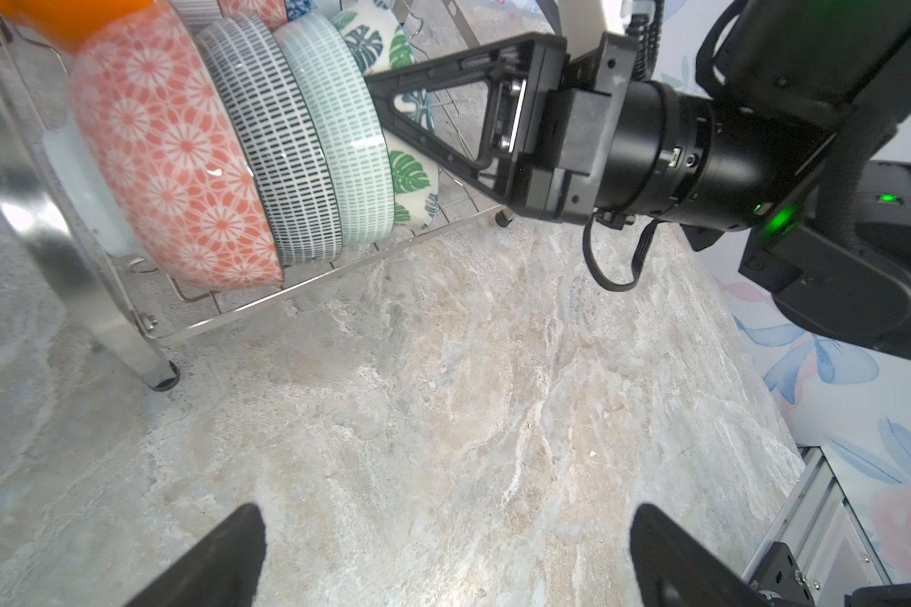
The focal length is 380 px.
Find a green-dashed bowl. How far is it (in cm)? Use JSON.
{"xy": [340, 150], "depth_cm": 16.4}
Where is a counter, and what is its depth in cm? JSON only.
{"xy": [447, 397], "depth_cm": 30.7}
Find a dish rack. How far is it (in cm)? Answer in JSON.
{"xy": [22, 172], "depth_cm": 10.6}
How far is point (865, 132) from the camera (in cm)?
14.8
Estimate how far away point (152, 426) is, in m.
0.21
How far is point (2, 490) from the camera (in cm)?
18.1
